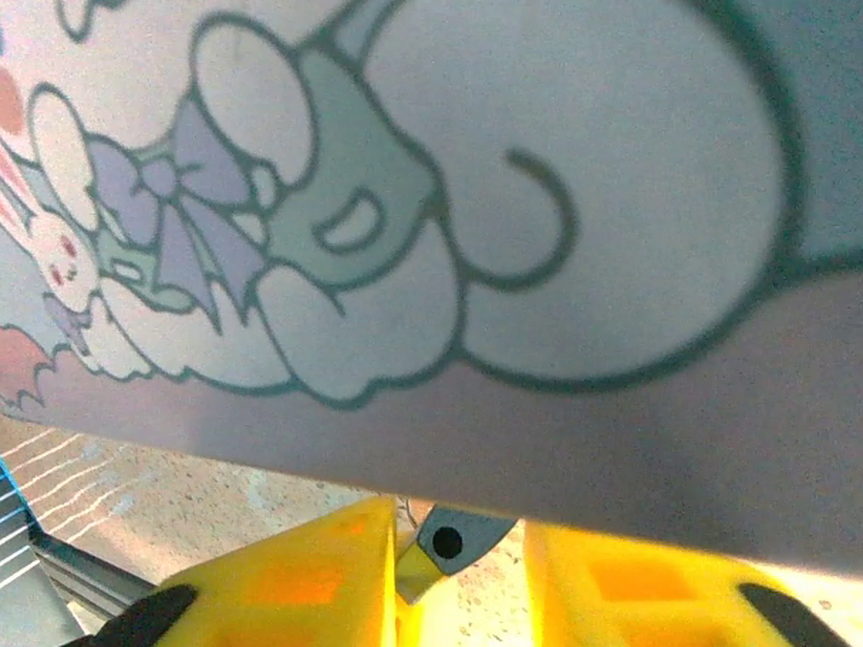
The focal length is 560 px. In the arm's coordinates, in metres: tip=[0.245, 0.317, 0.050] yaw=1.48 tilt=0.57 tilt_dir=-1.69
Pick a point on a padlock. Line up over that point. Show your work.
Padlock: pixel (451, 538)
Spot straight below the gripper: (563, 403)
Error right in the picture ≈ -0.009 m
Error up in the picture ≈ -0.017 m
Picture right, in the arm's axes = (cos(yaw), sin(yaw)) = (cos(1.48), sin(1.48)) = (0.091, 0.996)
Picture up, in the arm's axes = (-sin(yaw), cos(yaw)) = (-0.996, 0.091)
Move = error right * picture right + error up * picture up = -0.009 * (0.091, 0.996) + (-0.017) * (-0.996, 0.091) = (0.016, -0.011) m
New position = tip + move = (0.245, 0.317) + (0.016, -0.011) = (0.261, 0.306) m
Distance to move = sqrt(0.016^2 + (-0.011)^2) = 0.019 m
Already lined up (within 0.02 m)? 0.019 < 0.02, so yes
